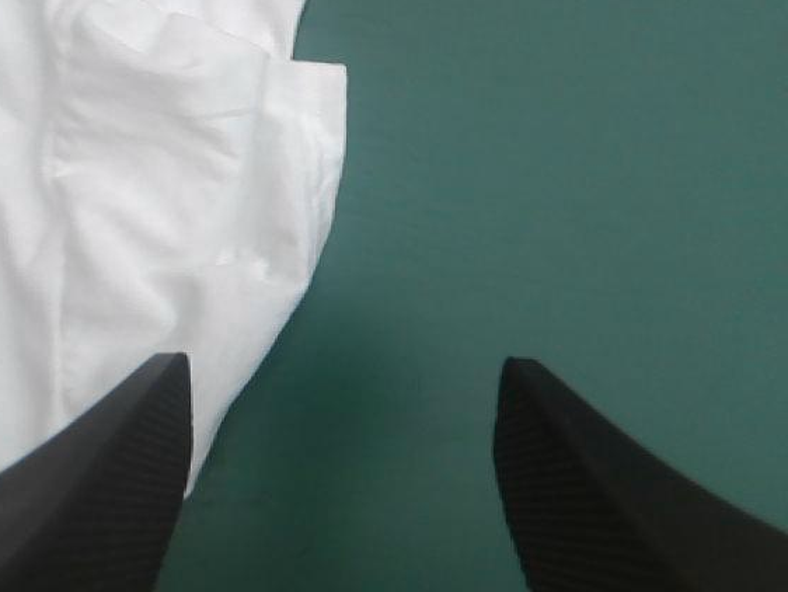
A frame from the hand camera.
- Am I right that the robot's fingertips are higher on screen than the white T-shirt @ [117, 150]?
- No.
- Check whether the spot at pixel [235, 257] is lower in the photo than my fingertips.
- No.
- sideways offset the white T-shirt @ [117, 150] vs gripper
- From here, 8.5 cm to the left.
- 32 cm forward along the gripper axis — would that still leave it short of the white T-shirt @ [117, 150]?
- no
